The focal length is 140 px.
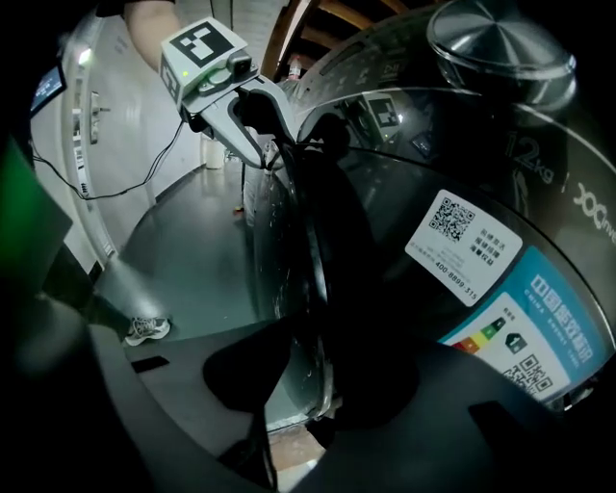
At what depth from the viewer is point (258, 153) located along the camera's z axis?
151mm

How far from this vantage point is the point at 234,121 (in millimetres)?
127
